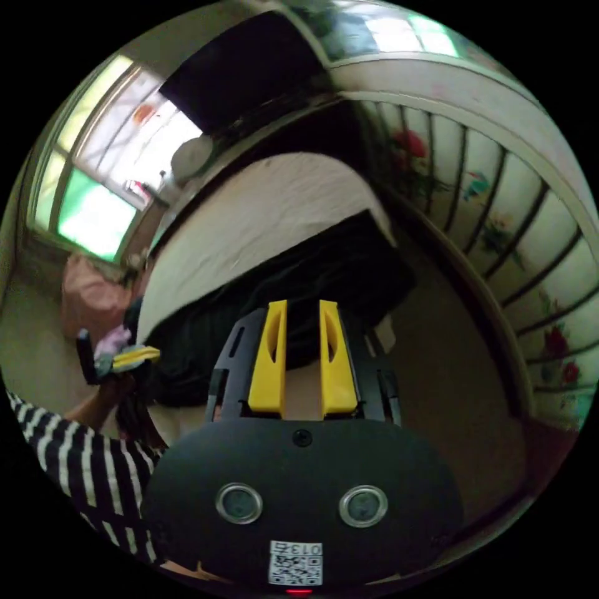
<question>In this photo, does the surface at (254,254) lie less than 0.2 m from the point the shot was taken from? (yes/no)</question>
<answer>No.</answer>
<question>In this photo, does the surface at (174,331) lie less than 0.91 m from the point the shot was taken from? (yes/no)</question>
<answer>Yes.</answer>
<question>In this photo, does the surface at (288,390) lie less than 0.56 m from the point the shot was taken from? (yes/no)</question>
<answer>Yes.</answer>
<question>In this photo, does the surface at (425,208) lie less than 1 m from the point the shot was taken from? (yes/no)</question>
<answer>Yes.</answer>
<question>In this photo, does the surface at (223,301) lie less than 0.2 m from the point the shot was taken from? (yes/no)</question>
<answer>No.</answer>
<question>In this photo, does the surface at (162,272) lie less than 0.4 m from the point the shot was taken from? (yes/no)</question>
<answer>No.</answer>
